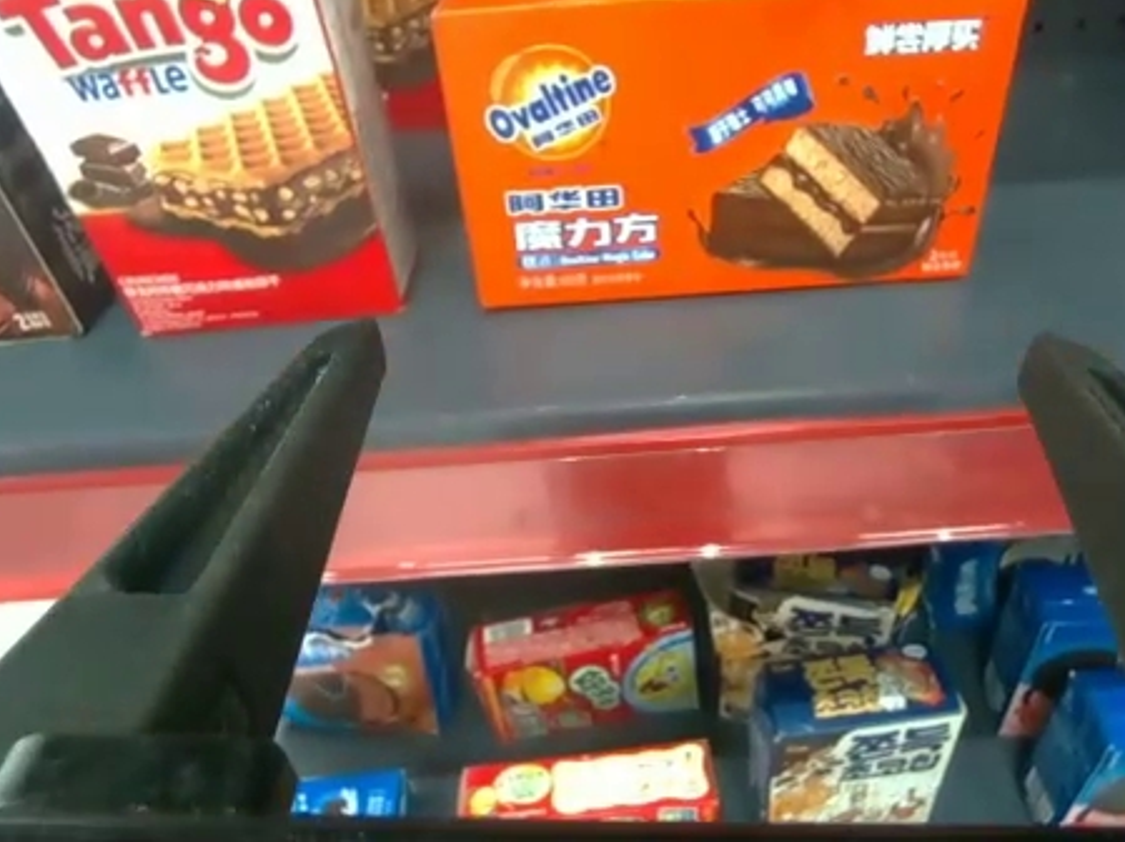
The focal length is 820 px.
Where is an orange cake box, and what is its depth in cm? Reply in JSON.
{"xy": [722, 119], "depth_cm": 25.4}
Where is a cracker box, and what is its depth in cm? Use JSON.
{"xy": [176, 51], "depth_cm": 22.9}
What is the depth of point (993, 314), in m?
0.274
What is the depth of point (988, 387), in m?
0.243
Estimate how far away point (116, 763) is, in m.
0.062
